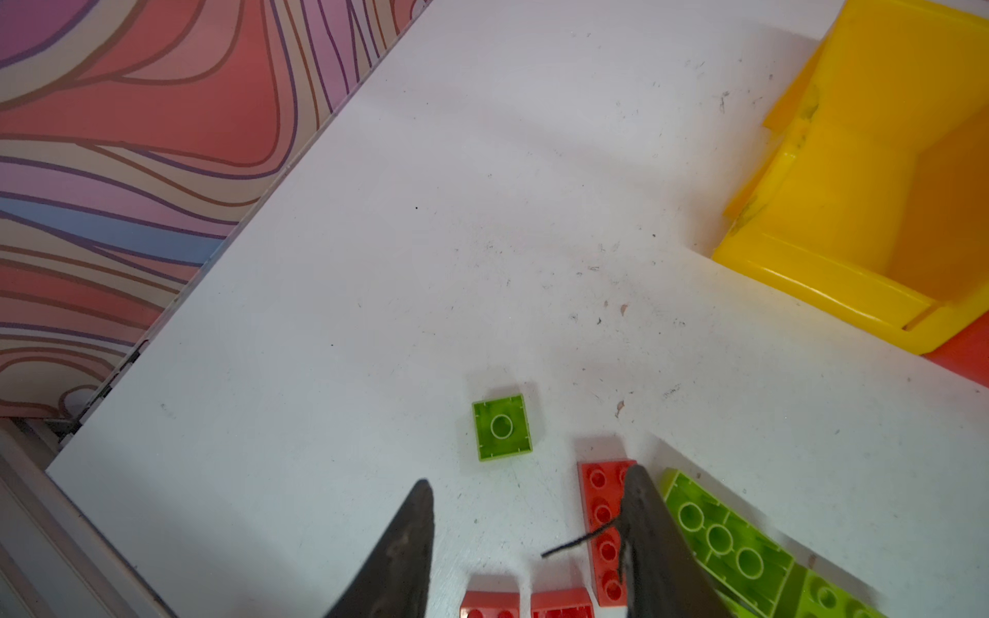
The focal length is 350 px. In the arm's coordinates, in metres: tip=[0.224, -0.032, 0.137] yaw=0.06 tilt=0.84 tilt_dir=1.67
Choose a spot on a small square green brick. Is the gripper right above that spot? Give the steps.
Small square green brick: pixel (502, 426)
Spot straight below the gripper: (503, 472)
Gap right in the image ≈ 0.000 m
Gap up in the image ≈ 0.024 m
Image right, in the arm's axes = (cos(yaw), sin(yaw)) = (cos(0.06), sin(0.06)) = (0.998, 0.060)
Image up, in the arm's axes = (-sin(yaw), cos(yaw)) = (-0.060, 0.998)
Move = gap right × image right + gap up × image up = 0.000 × (0.998, 0.060) + 0.024 × (-0.060, 0.998) = (-0.001, 0.024) m
Goal = tip + move = (0.224, -0.032) + (-0.001, 0.024) = (0.223, -0.008) m
Distance to move = √((-0.001)² + 0.024²) = 0.024 m
Lined up (within 0.02 m)? 0.024 ≥ 0.02, so no
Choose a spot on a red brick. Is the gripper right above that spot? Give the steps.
Red brick: pixel (601, 514)
Spot straight below the gripper: (503, 472)
Gap right in the image ≈ 0.054 m
Gap up in the image ≈ -0.019 m
Image right, in the arm's axes = (cos(yaw), sin(yaw)) = (cos(0.06), sin(0.06)) = (0.998, 0.060)
Image up, in the arm's axes = (-sin(yaw), cos(yaw)) = (-0.060, 0.998)
Move = gap right × image right + gap up × image up = 0.054 × (0.998, 0.060) + (-0.019) × (-0.060, 0.998) = (0.055, -0.016) m
Goal = tip + move = (0.224, -0.032) + (0.055, -0.016) = (0.279, -0.048) m
Distance to move = √(0.055² + (-0.016)²) = 0.057 m
Lined up (within 0.02 m)? 0.057 ≥ 0.02, so no
